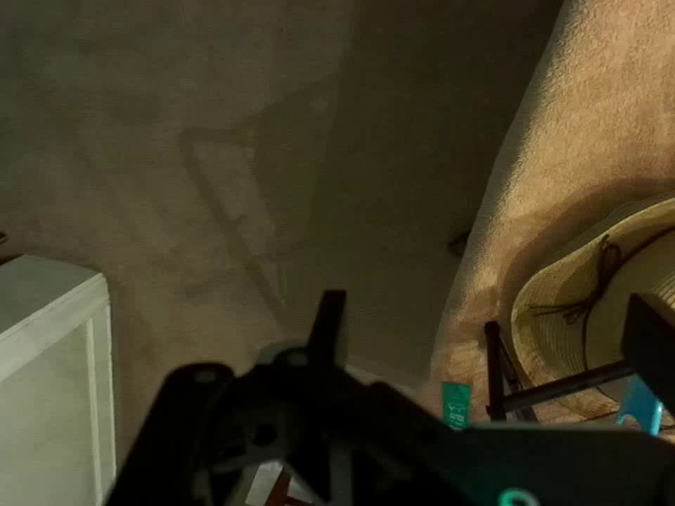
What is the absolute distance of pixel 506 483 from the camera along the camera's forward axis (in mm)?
70

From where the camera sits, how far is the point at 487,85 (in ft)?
3.844

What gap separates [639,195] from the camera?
0.491m

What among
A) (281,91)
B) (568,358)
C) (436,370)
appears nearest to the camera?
(568,358)

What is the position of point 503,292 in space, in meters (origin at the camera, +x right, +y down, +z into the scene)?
(0.185, 0.044, 0.559)

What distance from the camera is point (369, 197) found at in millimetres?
1350

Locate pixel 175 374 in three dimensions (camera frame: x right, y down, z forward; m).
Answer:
(-0.033, 0.025, 0.110)

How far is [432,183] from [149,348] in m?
1.068

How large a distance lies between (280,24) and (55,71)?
62.2 centimetres

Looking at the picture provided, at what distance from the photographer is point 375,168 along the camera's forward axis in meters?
1.318

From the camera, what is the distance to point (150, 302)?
5.417 feet

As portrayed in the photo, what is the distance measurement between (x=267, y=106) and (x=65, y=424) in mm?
1091

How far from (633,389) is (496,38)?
976 millimetres

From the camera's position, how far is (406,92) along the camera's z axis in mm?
1224

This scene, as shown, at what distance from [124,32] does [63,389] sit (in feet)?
3.229

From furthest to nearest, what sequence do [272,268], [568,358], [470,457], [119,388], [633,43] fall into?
1. [119,388]
2. [272,268]
3. [568,358]
4. [633,43]
5. [470,457]

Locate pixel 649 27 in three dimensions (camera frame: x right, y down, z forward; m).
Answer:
(0.279, -0.203, 0.439)

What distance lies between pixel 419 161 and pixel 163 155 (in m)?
0.689

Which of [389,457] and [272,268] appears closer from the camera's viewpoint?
[389,457]

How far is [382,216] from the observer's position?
1363 mm

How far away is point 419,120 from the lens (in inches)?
48.91

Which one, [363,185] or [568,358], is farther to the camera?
[363,185]

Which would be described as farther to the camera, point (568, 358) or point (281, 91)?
point (281, 91)
